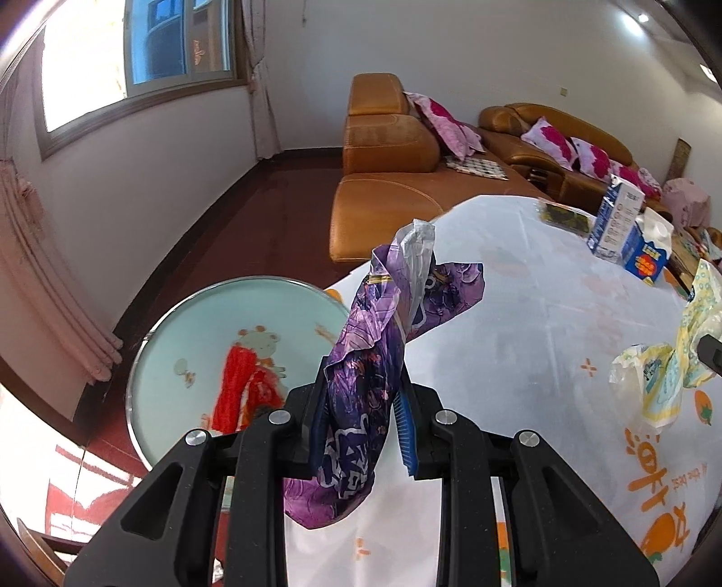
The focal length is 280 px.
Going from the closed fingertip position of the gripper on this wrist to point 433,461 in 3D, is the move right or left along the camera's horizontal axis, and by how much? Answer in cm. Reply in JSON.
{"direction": "right", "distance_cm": 2.0}

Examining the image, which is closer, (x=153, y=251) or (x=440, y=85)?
(x=153, y=251)

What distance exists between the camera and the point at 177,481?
4.9 cm

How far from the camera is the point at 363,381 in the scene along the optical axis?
9.3 centimetres

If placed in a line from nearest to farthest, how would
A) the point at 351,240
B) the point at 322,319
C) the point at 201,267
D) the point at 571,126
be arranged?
the point at 322,319, the point at 351,240, the point at 201,267, the point at 571,126

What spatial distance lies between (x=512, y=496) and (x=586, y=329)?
250 mm

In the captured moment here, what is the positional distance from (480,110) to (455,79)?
38.6 centimetres

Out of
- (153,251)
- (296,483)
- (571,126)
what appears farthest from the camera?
(571,126)

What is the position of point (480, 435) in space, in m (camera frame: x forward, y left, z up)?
(0.068, -0.034, -0.040)

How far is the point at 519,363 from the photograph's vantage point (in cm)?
18.5

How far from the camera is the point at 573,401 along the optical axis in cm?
16.1

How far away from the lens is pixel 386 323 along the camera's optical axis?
0.099m

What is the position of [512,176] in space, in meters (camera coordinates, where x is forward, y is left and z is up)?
(1.199, -0.785, 0.626)

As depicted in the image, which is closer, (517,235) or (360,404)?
(360,404)

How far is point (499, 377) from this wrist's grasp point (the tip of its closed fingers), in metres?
0.111

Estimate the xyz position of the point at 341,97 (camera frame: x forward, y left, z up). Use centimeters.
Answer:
(201.2, 17.5, 177.0)

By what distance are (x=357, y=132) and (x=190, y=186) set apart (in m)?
1.011

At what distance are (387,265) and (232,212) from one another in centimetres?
196.2

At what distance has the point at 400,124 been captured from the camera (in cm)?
104.5

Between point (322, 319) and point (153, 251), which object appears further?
point (153, 251)

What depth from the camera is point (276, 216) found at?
5.525 feet

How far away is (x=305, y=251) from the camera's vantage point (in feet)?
4.585

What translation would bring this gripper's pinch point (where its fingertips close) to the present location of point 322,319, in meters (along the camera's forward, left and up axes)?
(0.139, 0.037, 0.013)

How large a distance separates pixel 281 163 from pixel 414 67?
5.039 feet

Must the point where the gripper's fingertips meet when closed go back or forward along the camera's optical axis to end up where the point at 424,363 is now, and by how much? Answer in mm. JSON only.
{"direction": "forward", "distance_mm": 61}

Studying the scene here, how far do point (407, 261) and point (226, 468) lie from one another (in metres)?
0.098

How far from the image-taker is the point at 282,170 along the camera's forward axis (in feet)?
7.721
